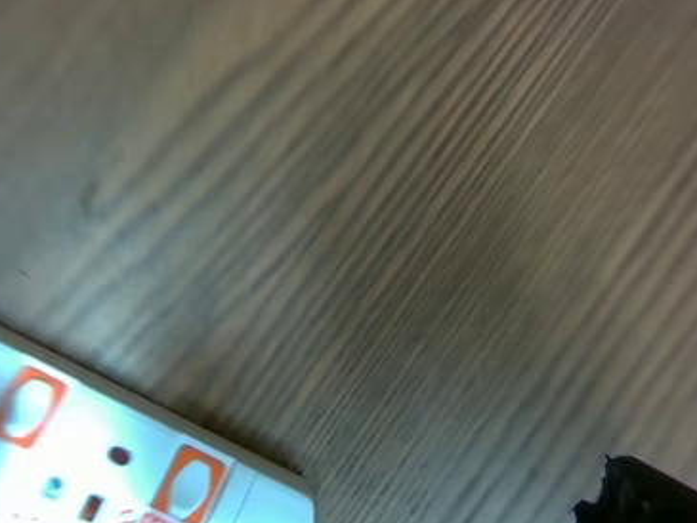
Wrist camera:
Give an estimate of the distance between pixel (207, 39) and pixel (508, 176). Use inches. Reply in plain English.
Around 4.7 in, point to point.
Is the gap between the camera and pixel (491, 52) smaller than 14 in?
Yes.
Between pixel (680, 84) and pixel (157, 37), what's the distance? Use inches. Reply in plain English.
Straight line: 7.6 in.
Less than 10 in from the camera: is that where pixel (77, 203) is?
Yes.
